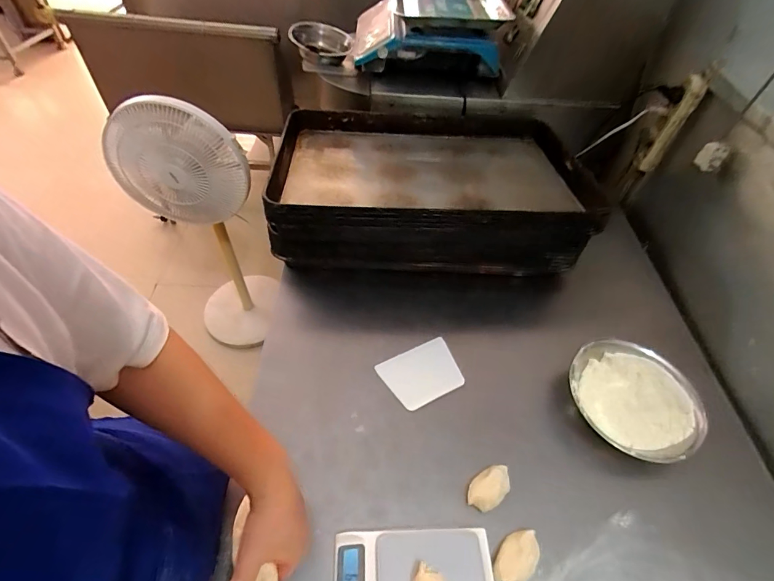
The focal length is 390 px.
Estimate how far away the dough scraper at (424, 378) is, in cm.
64.3
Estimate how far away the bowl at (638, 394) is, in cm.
61.5
